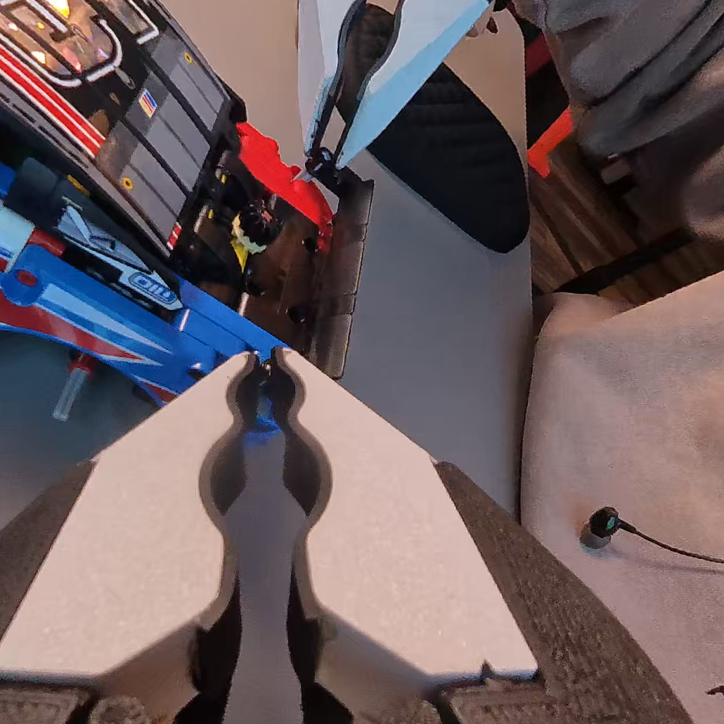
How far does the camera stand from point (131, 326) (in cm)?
13.7

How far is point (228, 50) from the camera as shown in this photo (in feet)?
0.965

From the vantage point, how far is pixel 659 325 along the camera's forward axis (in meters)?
0.336

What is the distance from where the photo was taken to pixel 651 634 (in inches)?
10.21

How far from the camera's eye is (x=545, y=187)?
2.954 meters

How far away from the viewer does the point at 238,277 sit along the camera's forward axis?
0.169 metres

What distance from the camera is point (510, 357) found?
38.3cm
